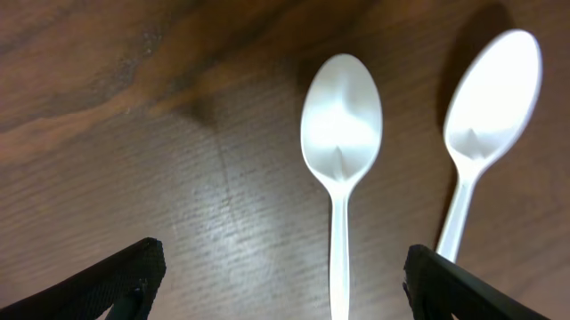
**the 3d offset from hand to the white spoon at [493, 100] in hand frame
Don't use digits.**
right: ninety-seven millimetres, up: forty-one millimetres and forward: fifty-nine millimetres

**The white utensil handle at [339, 271]: how do the jaws need to move on all three axes to get there? Don't use digits.**
right: thirty-three millimetres, down: sixty millimetres and forward: fifty-five millimetres

